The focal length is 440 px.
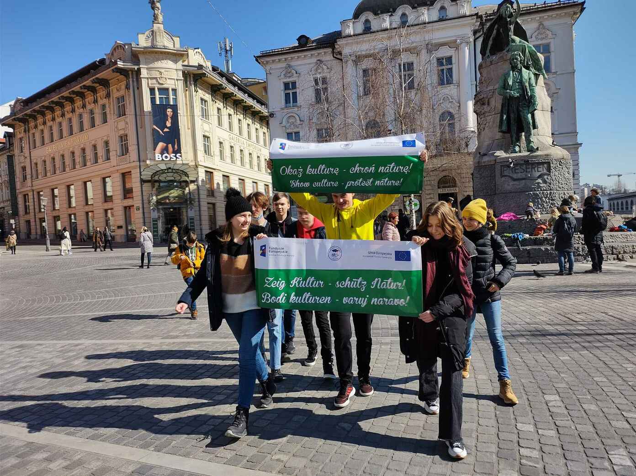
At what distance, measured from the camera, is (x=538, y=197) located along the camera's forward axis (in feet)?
44.7

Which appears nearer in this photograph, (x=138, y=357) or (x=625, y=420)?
(x=625, y=420)

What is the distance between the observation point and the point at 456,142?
100ft

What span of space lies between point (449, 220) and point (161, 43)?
129 feet

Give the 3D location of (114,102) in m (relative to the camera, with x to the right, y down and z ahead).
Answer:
(-17.61, -11.74, 38.19)

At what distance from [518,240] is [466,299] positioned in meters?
10.7

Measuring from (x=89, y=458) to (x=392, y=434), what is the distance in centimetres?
231

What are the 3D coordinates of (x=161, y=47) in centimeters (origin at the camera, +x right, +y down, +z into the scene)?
(-1280, -1561, 3612)

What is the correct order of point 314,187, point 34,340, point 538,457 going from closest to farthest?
point 538,457, point 314,187, point 34,340

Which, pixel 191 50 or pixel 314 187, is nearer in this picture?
pixel 314 187

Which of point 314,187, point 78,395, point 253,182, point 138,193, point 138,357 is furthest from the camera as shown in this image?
point 253,182

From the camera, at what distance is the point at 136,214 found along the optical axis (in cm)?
3712

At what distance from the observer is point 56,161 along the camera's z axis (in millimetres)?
46000

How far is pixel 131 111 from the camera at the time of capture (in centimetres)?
3653

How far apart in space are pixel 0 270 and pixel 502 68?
22787 mm

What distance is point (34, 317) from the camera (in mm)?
9227

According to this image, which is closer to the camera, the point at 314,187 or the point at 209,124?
the point at 314,187

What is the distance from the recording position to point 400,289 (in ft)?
11.1

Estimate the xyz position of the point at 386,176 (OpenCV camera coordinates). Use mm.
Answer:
(565, -512, 3641)

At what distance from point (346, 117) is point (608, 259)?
17.7m

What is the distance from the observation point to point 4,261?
25172 mm

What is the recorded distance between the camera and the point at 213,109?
135 feet

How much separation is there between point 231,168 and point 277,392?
4085cm
